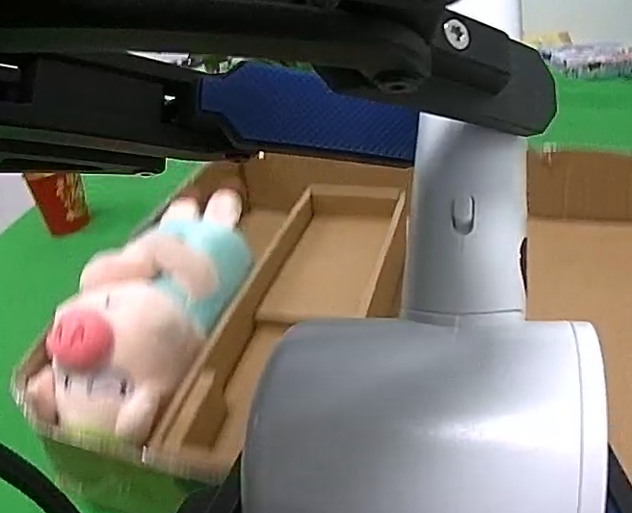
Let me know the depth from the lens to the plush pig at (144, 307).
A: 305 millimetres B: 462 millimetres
A: 305 millimetres
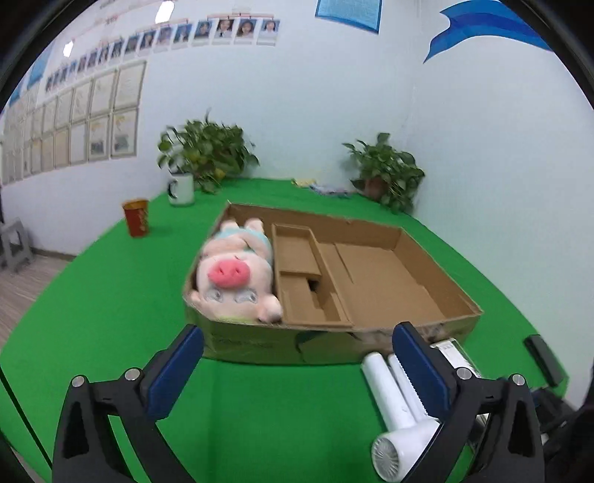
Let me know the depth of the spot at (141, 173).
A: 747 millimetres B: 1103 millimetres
B: 1103 millimetres
